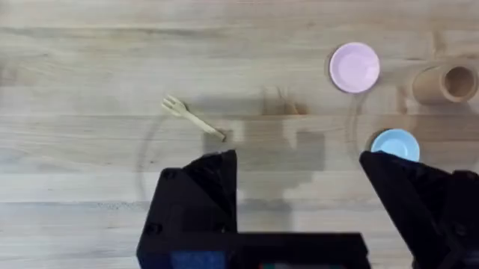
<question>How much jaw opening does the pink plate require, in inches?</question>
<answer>3.1</answer>
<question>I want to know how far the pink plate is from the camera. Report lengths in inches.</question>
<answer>17.1</answer>
